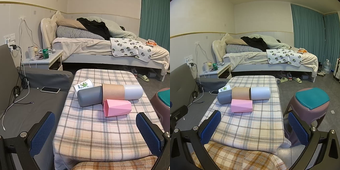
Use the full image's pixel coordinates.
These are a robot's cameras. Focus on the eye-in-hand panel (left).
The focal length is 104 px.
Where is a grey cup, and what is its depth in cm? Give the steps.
Position in the image: (89, 96)
Edge pixels: (77, 99), (102, 94)
Apparent span = √((102 − 77)² + (99 − 94)²) = 25 px
True span ≈ 9.8 cm
Depth = focal length × true span ÷ apparent span = 104 × 9.8 ÷ 25 = 40.8 cm
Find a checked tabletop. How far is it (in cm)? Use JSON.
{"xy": [99, 133], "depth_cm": 31.3}
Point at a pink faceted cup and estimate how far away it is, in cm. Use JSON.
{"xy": [117, 108], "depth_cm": 34.8}
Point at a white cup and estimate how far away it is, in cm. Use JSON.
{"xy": [133, 91], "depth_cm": 42.8}
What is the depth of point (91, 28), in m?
1.507
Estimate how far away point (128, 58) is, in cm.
147.5
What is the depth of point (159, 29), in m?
2.489
